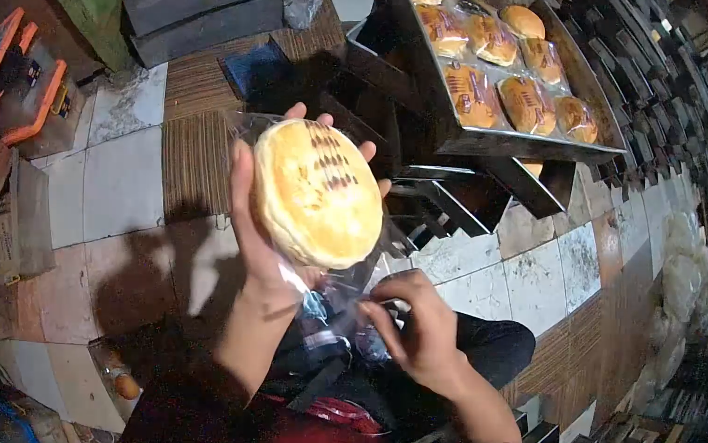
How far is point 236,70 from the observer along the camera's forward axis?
95.3 cm

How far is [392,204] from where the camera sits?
2.542ft

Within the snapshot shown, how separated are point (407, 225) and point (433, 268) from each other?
0.893ft

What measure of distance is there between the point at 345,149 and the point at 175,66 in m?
1.173

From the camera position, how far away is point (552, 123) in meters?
0.329

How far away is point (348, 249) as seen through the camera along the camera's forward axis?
18.9cm

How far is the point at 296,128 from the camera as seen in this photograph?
19.1 cm

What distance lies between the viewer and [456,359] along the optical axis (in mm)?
242

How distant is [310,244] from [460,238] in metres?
0.944

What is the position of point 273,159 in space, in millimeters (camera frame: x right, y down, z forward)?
(-49, -38, 166)

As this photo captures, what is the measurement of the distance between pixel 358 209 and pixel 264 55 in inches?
42.72

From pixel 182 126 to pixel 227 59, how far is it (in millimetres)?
355

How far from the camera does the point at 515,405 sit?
0.951 meters

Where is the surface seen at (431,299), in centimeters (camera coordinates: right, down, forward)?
(6.0, 6.0, 20.9)

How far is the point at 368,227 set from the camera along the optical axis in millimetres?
209

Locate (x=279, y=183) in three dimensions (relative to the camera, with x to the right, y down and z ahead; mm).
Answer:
(-44, -22, 164)

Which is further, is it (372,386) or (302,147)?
(372,386)

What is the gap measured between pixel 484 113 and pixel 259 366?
37.2cm

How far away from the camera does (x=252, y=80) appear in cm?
96.5
